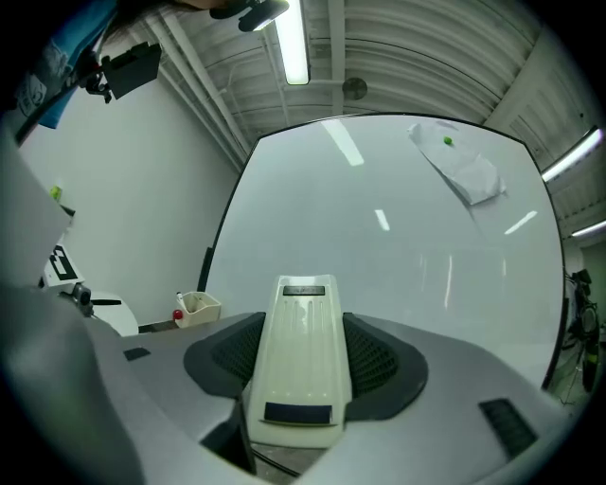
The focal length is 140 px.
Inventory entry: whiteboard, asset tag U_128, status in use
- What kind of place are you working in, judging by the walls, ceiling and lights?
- An indoor workshop or lab room
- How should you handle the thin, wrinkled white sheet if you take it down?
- Gently, so it doesn't tear
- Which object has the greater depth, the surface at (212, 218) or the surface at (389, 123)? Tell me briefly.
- The surface at (212, 218), by depth.
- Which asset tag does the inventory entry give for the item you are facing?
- U_128
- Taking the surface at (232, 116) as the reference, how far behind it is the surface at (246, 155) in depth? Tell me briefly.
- Estimated 577 mm.
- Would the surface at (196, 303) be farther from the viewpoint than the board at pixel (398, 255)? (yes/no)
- yes
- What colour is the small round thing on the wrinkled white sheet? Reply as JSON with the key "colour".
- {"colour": "green"}
